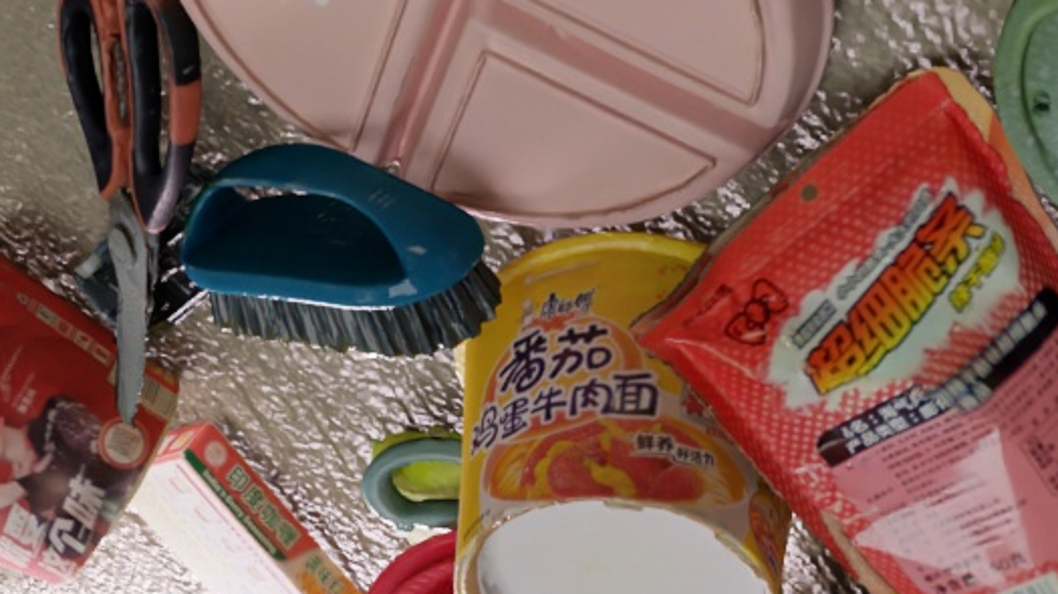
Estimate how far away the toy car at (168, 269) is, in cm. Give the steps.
Edge pixels: (69, 284), (220, 171)
Real span across the view ≈ 7.8 cm
Span in pixels = √((220 − 69)² + (284 − 171)²) = 189 px
Focal length ≈ 1850 px
Distance from the camera = focal length × real span / span in pixels = 1850 × 7.8 / 189 = 76.3 cm
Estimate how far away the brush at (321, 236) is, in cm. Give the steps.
Edge pixels: (182, 233), (499, 282)
Real span across the view ≈ 11.5 cm
Span in pixels = √((499 − 182)² + (282 − 233)²) = 321 px
Distance from the camera = focal length × real span / span in pixels = 1850 × 11.5 / 321 = 66.3 cm
